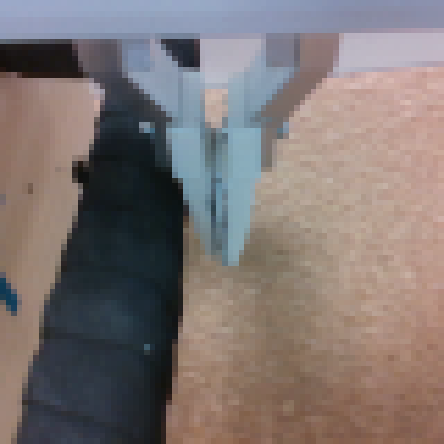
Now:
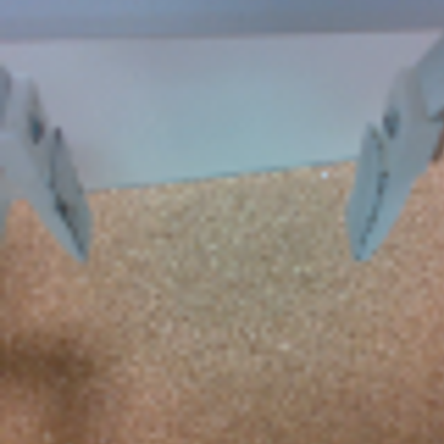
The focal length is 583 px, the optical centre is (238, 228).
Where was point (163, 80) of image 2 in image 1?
out of view
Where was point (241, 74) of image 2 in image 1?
out of view
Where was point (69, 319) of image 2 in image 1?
out of view
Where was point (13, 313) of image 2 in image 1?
out of view
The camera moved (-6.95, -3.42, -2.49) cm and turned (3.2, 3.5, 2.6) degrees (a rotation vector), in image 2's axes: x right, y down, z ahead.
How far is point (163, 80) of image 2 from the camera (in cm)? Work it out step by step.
Match in image 1: out of view, so can't triangulate
Depth by eye ≈ 40.2 cm
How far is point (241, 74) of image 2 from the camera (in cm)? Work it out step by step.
Match in image 1: out of view, so can't triangulate
Depth by eye ≈ 40.3 cm
